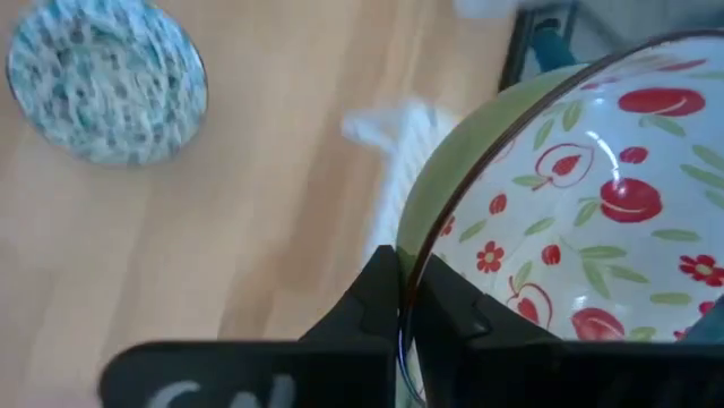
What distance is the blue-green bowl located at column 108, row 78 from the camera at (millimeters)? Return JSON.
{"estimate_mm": 288}
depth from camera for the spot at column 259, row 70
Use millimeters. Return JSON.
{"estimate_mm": 360}
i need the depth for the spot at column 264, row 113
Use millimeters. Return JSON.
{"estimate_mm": 361}
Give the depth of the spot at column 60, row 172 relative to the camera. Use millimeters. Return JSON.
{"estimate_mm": 282}
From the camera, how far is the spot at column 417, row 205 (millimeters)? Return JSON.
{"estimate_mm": 96}
